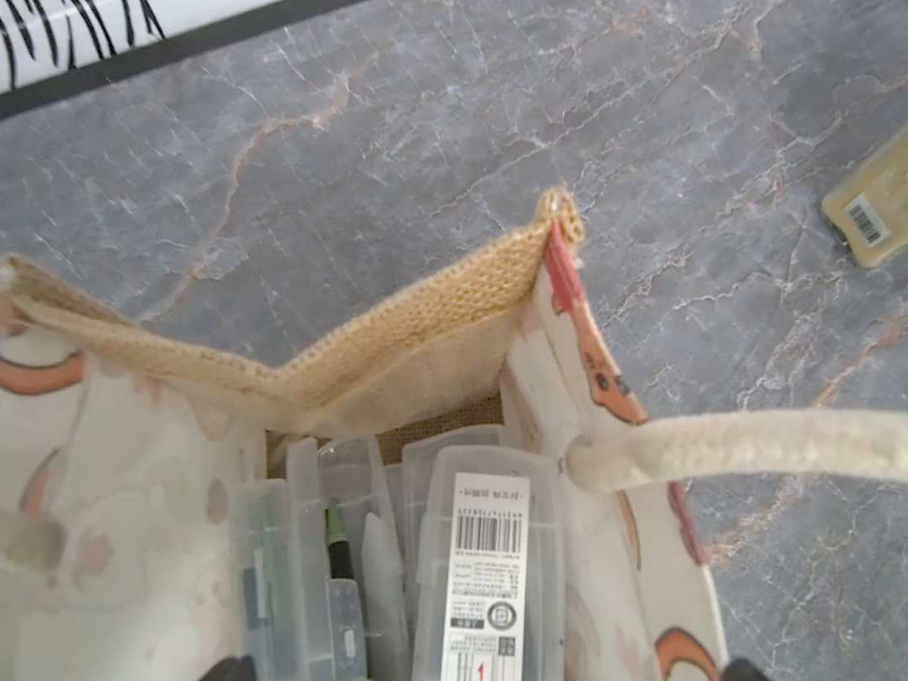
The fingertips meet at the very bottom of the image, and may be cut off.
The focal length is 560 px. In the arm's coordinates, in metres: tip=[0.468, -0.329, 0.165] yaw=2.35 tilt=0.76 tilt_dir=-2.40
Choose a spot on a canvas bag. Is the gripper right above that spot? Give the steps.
Canvas bag: at (58, 614)
Going straight down, the gripper lands at: (477, 616)
Error right in the image ~ -0.099 m
Error up in the image ~ 0.005 m
Image right, in the arm's axes = (cos(yaw), sin(yaw)) = (cos(2.35), sin(2.35)) = (-0.703, 0.711)
Image up, in the arm's axes = (-sin(yaw), cos(yaw)) = (-0.711, -0.703)
Move = error right * image right + error up * image up = -0.099 * (-0.703, 0.711) + 0.005 * (-0.711, -0.703) = (0.066, -0.074) m
Target = tip + move = (0.468, -0.329) + (0.066, -0.074) = (0.534, -0.403) m
Distance to move = sqrt(0.066**2 + (-0.074)**2) = 0.099 m
Lined up (within 0.02 m)? 0.099 >= 0.02, so no
